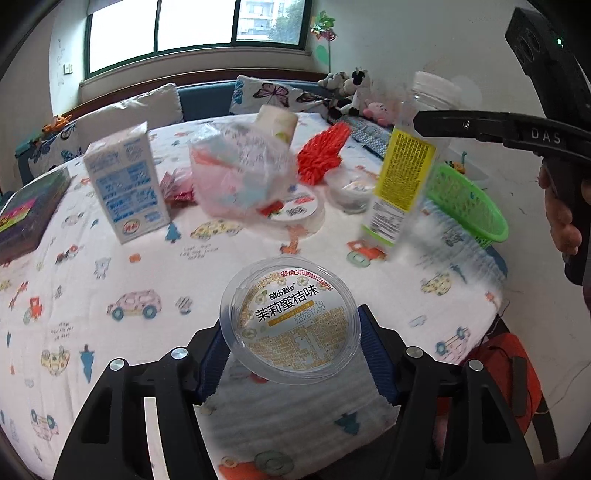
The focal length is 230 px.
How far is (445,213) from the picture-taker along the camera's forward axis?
0.964ft

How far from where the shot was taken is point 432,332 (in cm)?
16.2

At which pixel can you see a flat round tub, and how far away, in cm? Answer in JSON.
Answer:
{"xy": [299, 211], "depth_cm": 22.5}

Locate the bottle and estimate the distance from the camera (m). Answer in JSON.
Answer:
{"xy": [403, 181], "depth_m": 0.157}

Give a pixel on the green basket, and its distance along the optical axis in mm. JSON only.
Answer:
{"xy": [465, 207], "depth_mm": 449}

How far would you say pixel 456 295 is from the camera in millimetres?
192

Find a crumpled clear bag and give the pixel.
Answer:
[240, 174]

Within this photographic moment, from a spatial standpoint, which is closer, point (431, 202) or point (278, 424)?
point (278, 424)

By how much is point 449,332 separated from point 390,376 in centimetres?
14.8

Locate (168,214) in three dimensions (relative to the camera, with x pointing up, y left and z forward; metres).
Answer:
(0.039, 0.132, 0.210)

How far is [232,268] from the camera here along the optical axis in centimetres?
18.9

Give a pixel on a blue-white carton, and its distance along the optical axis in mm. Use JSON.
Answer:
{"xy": [126, 185], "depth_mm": 157}

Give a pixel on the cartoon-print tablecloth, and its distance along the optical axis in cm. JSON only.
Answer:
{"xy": [111, 295], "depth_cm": 15.0}

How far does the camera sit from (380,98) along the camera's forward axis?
1.127 m

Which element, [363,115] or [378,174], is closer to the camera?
[378,174]

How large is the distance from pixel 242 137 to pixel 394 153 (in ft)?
0.428

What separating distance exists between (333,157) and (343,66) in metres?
1.585

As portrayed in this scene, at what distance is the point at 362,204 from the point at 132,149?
10.30 inches

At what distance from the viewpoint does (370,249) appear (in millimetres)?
223

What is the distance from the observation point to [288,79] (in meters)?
1.333

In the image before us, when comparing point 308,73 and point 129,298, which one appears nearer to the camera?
point 129,298

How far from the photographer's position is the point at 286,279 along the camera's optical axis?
0.118 metres

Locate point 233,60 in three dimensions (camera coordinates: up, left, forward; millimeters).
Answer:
(1565, 503, 1322)
